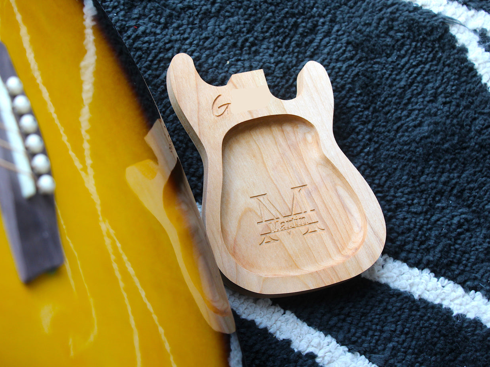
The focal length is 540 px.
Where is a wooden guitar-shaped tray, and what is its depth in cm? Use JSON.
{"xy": [276, 182], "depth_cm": 37.5}
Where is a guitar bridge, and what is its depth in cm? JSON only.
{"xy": [11, 149], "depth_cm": 26.4}
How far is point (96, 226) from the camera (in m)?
0.27
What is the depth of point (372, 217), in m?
0.37
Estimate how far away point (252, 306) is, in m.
0.38
